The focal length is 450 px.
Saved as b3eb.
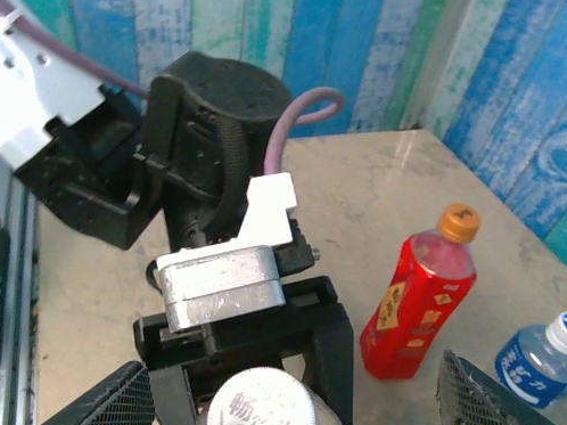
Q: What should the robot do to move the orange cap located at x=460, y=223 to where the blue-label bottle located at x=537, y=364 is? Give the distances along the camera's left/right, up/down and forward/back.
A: 8.1 centimetres to the right / 12.0 centimetres down / 3.4 centimetres forward
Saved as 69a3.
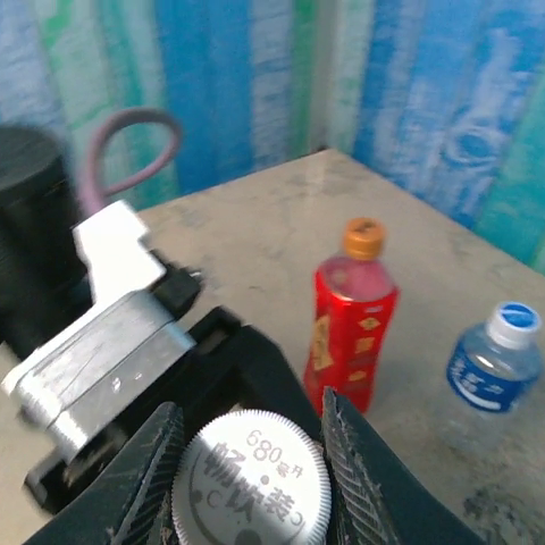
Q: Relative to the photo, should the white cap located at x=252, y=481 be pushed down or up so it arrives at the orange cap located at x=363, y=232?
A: up
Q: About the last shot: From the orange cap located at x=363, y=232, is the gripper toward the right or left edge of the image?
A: left
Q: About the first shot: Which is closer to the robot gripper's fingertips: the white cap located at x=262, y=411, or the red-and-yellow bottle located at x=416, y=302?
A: the white cap
